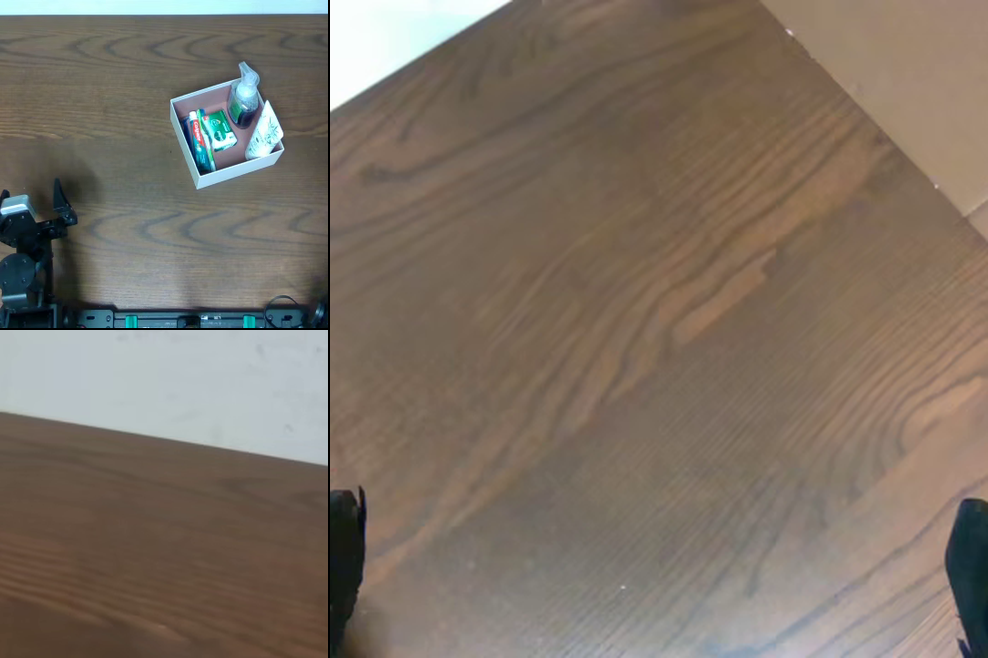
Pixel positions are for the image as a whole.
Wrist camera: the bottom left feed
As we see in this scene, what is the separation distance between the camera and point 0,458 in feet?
1.797

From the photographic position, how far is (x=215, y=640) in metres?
0.325

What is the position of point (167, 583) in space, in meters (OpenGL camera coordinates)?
(0.003, -0.074, -0.375)

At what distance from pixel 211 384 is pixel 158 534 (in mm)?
248

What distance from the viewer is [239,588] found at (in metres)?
0.378

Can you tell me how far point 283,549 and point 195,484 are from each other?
0.455 feet

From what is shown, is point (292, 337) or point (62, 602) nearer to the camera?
point (62, 602)

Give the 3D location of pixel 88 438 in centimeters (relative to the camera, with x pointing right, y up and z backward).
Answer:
(-10.2, 7.5, -62.3)

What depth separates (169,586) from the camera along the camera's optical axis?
0.372m

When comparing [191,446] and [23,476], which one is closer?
[23,476]

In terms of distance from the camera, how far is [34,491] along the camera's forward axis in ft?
1.591

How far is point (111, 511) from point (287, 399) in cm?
27.7

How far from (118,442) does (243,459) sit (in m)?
0.168

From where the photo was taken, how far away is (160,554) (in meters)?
0.410

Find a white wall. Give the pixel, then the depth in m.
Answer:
[273,339], 0.553 m

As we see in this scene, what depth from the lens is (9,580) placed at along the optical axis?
0.361 metres

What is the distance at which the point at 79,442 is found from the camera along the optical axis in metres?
0.606

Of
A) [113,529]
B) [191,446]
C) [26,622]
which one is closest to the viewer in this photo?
[26,622]
